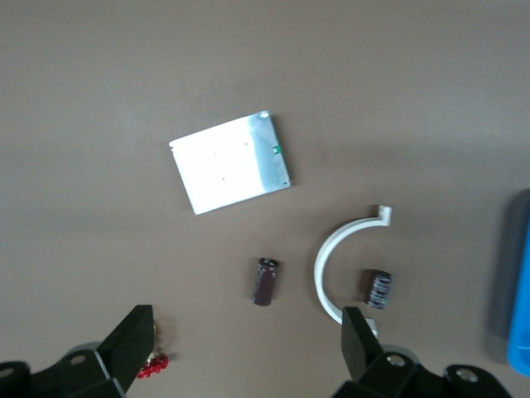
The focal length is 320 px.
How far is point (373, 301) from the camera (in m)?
0.442
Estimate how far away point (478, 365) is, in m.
0.480
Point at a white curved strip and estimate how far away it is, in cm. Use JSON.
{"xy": [382, 220], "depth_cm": 42.2}
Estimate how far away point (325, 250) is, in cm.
43.4
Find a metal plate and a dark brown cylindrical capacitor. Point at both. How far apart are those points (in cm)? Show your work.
Metal plate: at (230, 162), depth ≈ 40.5 cm
Dark brown cylindrical capacitor: at (267, 265), depth ≈ 44.4 cm
Gap in the image plane ≈ 14.6 cm
Depth gap = 44.4 − 40.5 = 3.9 cm
Total distance = √(gap in the image plane² + depth gap²) = √(14.6² + 3.9²) = 15.1 cm
